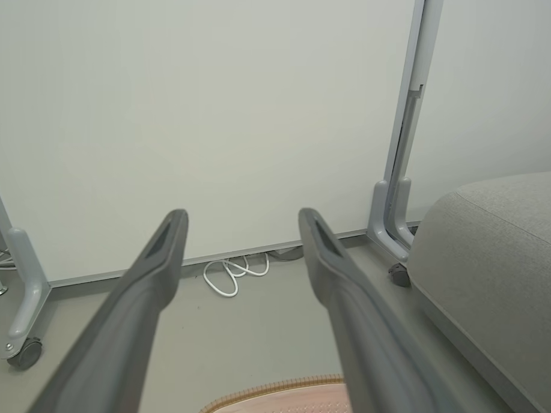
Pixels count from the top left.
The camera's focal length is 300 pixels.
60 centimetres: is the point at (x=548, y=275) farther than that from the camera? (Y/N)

N

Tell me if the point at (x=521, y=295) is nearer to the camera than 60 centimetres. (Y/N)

Y

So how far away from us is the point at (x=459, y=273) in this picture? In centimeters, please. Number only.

55.8

